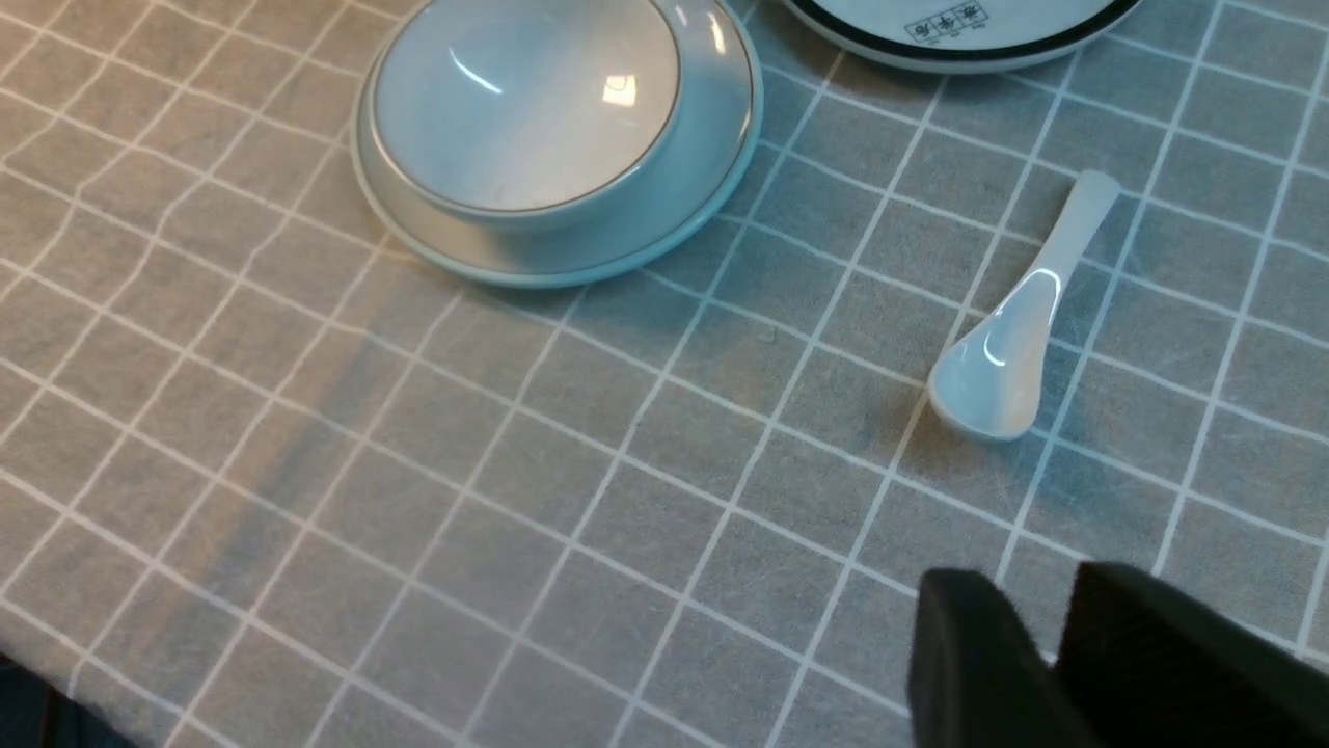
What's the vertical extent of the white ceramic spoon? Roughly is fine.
About 0.02 m
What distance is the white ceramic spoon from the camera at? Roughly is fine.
About 0.35 m
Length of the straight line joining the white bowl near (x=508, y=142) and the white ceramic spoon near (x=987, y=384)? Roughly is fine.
About 0.21 m
